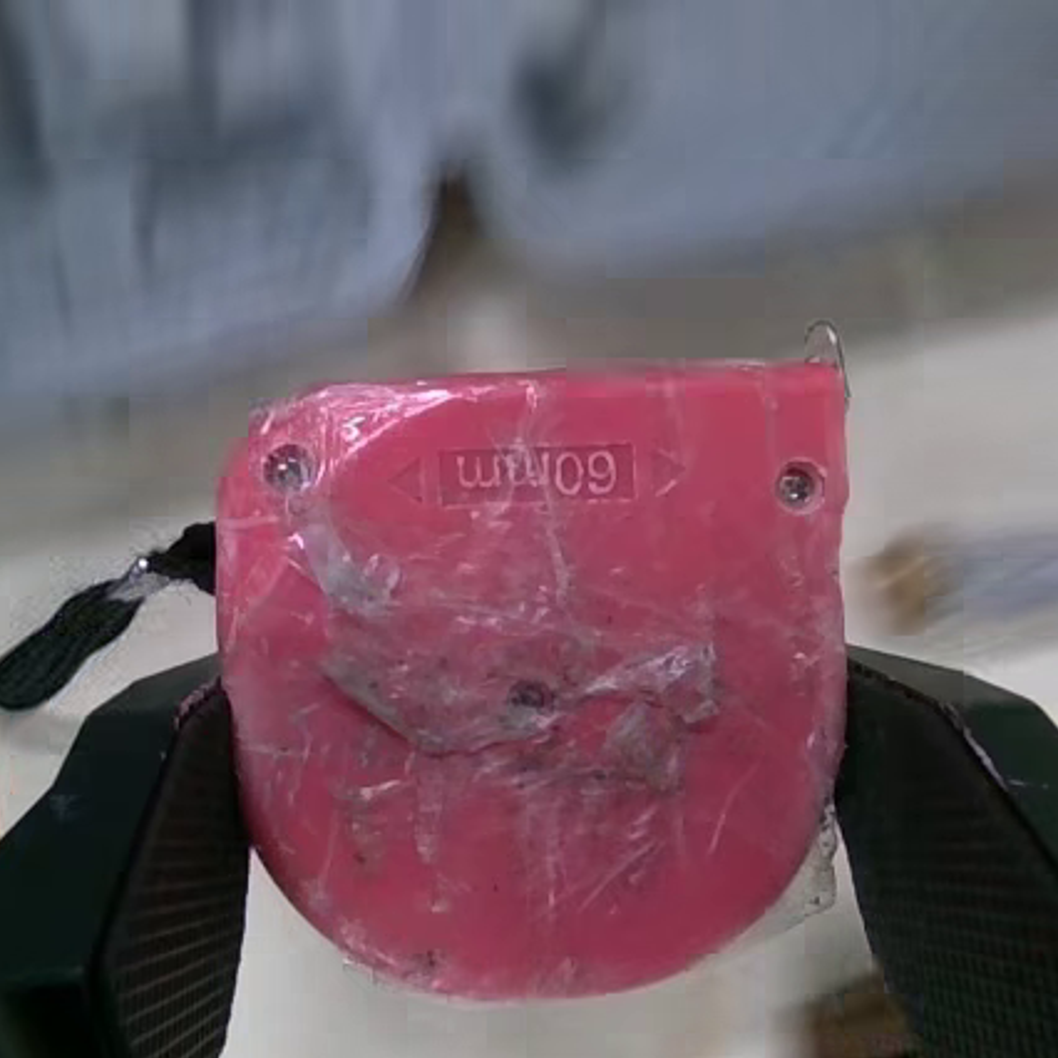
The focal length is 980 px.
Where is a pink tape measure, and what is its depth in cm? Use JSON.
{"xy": [532, 619], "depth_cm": 8.4}
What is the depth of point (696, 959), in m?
0.087
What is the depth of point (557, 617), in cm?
8.4
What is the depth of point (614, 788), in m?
0.085
